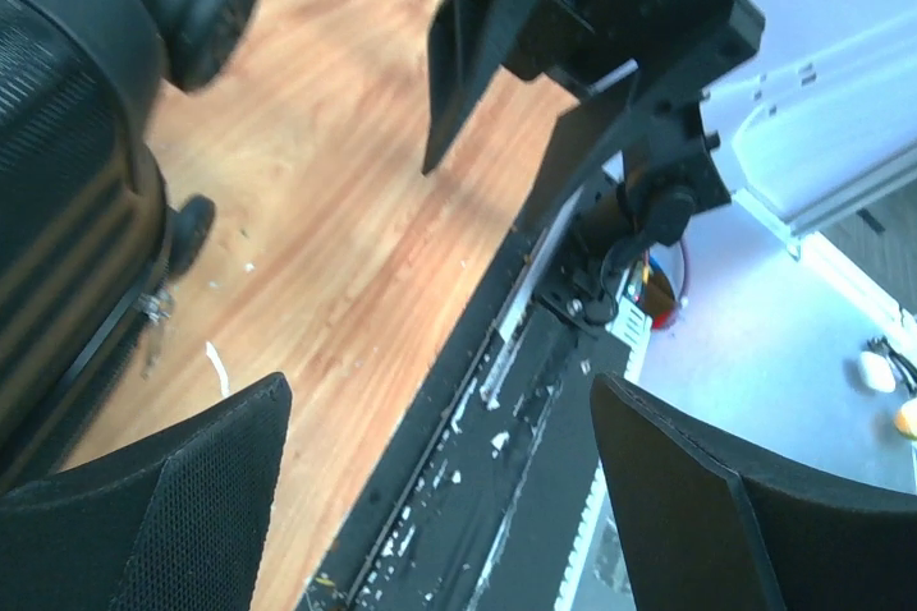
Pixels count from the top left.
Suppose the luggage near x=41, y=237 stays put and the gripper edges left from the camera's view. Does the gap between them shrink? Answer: yes
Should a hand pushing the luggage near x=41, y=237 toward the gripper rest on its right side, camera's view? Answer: no
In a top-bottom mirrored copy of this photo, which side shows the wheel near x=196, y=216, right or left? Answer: left
